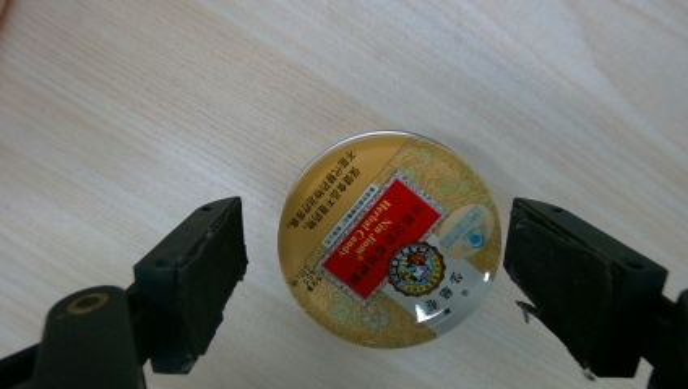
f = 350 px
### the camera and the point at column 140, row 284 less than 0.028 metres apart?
No.

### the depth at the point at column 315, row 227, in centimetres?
11.0

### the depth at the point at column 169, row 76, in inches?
5.0

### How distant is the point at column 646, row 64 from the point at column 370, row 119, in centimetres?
9.7

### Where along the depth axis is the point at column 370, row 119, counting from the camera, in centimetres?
12.7

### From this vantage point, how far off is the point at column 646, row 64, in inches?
4.8

